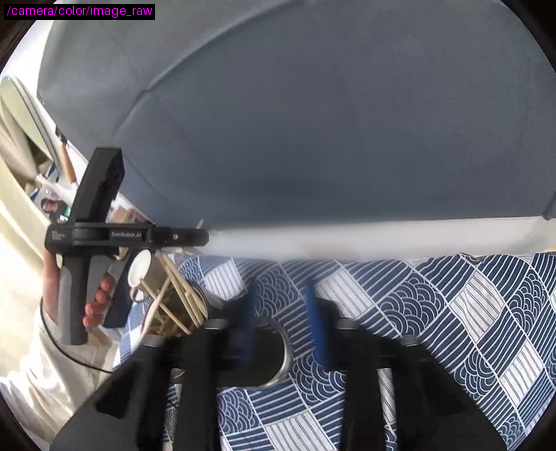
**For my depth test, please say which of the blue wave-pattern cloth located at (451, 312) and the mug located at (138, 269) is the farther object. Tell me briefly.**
The mug.

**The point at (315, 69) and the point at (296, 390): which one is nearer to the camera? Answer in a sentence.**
The point at (315, 69) is closer to the camera.

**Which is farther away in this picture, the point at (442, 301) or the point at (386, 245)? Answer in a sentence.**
The point at (386, 245) sits farther back.

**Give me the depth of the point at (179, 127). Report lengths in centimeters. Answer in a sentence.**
The depth is 23.7 cm.

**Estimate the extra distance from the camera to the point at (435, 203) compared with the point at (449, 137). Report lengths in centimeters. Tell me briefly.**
About 8.2 cm further away.

